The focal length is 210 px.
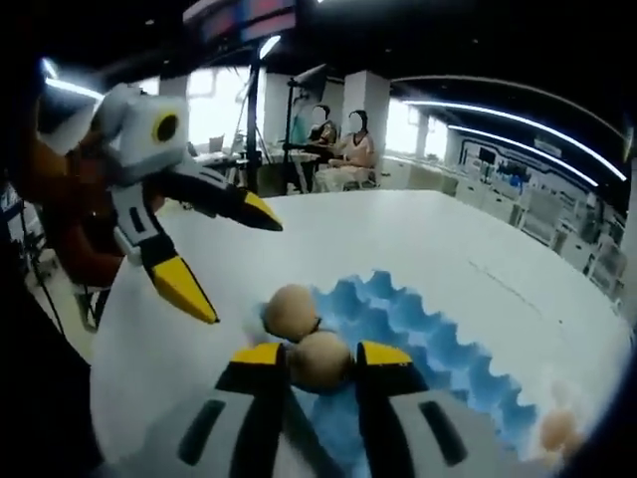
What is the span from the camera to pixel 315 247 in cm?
32.6

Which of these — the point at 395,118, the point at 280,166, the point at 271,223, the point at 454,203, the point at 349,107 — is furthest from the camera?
the point at 395,118

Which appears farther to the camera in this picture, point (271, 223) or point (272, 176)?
point (272, 176)

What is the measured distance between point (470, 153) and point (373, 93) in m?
3.909

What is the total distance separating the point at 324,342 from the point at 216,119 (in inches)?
172.51

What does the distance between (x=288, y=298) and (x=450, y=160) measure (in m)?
7.062

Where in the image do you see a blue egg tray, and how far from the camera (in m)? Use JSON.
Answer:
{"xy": [438, 339], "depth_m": 0.150}

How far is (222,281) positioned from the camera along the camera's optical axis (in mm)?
235

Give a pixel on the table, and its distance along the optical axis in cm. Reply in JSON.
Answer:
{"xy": [338, 235], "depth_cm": 37.3}

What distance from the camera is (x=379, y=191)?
0.727m

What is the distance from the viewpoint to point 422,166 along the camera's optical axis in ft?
8.876

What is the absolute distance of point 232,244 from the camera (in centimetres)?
31.5

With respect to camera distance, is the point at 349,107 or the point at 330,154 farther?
the point at 349,107

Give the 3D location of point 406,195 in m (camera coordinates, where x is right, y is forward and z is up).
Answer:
(0.321, 0.726, 0.192)

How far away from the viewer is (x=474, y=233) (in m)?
0.463

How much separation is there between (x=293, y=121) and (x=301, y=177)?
0.652m

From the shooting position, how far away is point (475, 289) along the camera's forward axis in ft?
0.817

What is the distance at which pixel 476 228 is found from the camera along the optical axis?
0.503 metres

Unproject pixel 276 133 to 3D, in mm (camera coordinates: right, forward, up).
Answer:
(-939, 3835, 2346)
